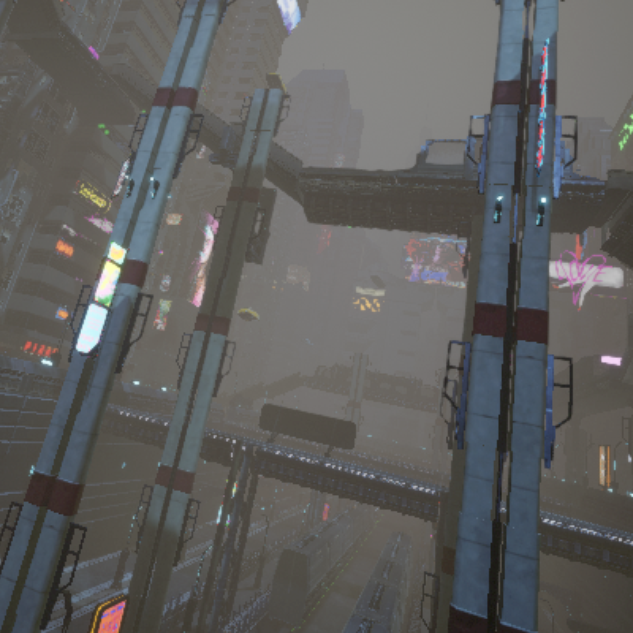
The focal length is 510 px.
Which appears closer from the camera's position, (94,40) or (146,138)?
(146,138)

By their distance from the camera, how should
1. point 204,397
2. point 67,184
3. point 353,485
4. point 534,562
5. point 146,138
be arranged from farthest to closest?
1. point 67,184
2. point 353,485
3. point 204,397
4. point 146,138
5. point 534,562

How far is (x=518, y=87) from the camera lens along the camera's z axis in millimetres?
19409

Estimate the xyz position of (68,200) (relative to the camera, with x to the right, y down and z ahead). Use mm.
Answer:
(-24414, -11468, 45945)

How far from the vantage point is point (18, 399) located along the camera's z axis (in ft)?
104

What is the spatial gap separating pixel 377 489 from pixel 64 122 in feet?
143

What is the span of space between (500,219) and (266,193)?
2473 centimetres

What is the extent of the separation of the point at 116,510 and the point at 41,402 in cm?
1580

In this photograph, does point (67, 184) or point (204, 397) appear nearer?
point (204, 397)

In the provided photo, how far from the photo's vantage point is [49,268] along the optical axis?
44485mm

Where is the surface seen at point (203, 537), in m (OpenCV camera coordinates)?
(-13.07, 23.84, 59.13)

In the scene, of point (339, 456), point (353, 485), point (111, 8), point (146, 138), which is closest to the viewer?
point (146, 138)

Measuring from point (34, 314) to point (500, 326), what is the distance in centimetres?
4133

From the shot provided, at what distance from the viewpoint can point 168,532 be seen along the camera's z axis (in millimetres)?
29147

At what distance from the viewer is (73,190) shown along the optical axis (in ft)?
149

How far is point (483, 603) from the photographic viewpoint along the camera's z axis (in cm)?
1622

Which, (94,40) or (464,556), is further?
(94,40)

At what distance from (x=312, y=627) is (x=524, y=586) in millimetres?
34611

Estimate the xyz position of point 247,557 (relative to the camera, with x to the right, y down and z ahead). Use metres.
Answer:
(-7.64, 24.20, 55.81)

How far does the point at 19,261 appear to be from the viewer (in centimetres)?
4443

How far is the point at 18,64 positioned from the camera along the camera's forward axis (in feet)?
146

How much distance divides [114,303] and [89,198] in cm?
3243

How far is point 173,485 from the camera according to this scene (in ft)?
97.2
